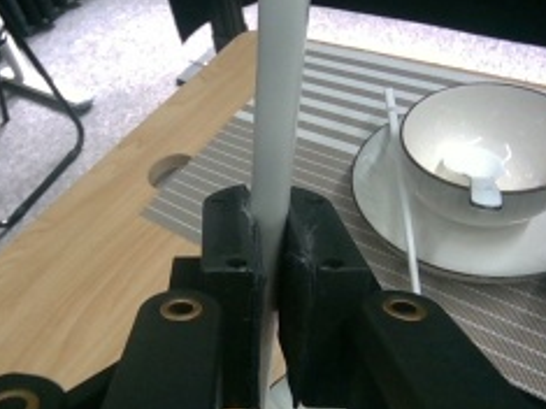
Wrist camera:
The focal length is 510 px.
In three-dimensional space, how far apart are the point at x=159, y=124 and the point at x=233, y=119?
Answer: Around 3.3 in.
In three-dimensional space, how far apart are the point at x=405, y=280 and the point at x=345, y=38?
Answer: Around 54.2 in.
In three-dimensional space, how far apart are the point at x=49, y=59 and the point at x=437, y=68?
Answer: Around 71.2 in.
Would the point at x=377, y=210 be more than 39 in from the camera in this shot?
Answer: No.
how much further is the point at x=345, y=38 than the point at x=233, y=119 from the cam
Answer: Around 43.1 in.
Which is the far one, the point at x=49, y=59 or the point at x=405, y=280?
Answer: The point at x=49, y=59.
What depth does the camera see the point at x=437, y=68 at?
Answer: Around 21.3 in.
